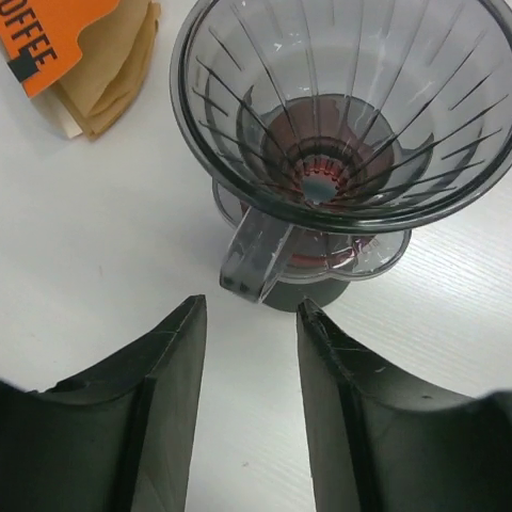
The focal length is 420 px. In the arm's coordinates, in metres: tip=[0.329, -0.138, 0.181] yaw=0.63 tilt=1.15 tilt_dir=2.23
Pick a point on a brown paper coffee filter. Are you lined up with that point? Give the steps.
Brown paper coffee filter: at (107, 42)
Where the gripper would land, going straight down: (249, 310)
Offset right in the picture ≈ -0.123 m
Offset up in the picture ≈ 0.235 m
Picture right, in the arm's axes = (cos(yaw), sin(yaw)) = (cos(0.63), sin(0.63)) = (0.808, 0.589)
Picture up, in the arm's axes = (-sin(yaw), cos(yaw)) = (-0.589, 0.808)
Move = offset right × picture right + offset up × picture up = -0.123 × (0.808, 0.589) + 0.235 × (-0.589, 0.808) = (-0.238, 0.117) m
New position = tip + move = (0.329, -0.138) + (-0.238, 0.117) = (0.091, -0.021) m
Distance to move = √((-0.238)² + 0.117²) = 0.265 m
Lined up (within 0.02 m)? 0.265 ≥ 0.02, so no
